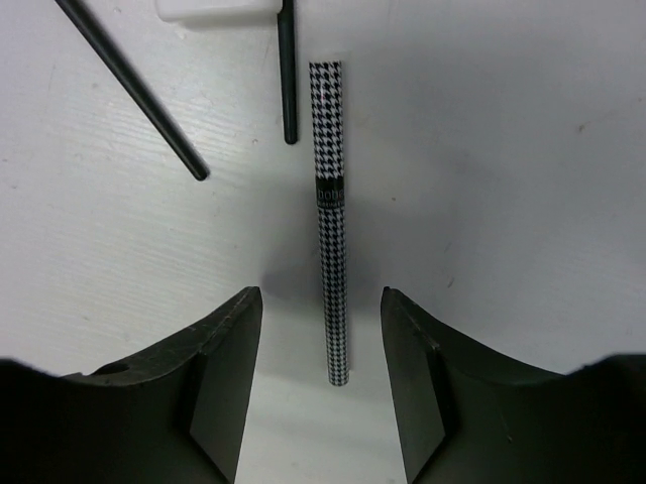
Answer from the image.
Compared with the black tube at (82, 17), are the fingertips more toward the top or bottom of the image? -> bottom
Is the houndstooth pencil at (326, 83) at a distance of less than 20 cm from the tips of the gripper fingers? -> yes
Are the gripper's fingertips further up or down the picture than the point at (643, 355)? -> up
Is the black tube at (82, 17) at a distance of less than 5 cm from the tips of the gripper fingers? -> no
